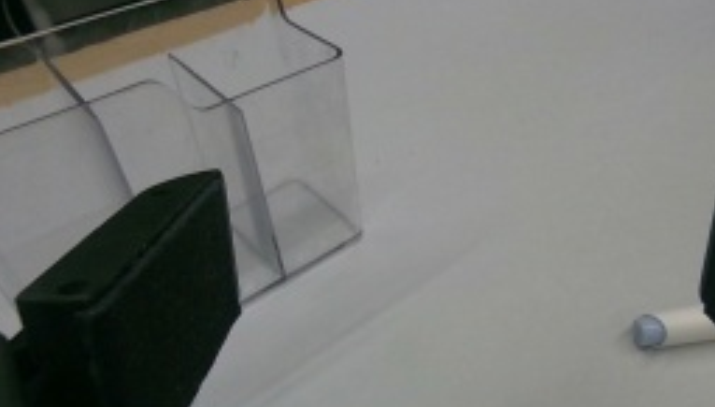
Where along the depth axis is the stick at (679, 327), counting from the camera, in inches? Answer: Roughly 8.0 inches from the viewpoint.
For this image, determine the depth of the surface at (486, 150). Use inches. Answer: Roughly 12.6 inches from the viewpoint.
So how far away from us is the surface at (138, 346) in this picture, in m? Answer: Looks like 0.075 metres.
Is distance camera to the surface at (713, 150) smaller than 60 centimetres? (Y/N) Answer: Y
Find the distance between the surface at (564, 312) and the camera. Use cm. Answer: I'd estimate 22.8 centimetres.
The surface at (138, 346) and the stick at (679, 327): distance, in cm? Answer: Around 19.2 centimetres.
